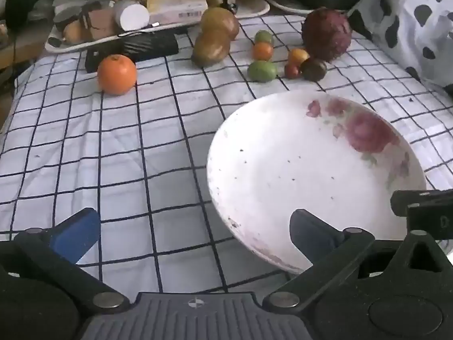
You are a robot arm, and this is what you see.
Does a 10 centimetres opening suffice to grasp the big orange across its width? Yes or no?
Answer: Yes.
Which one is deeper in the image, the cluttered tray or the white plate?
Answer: cluttered tray
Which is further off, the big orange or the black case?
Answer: black case
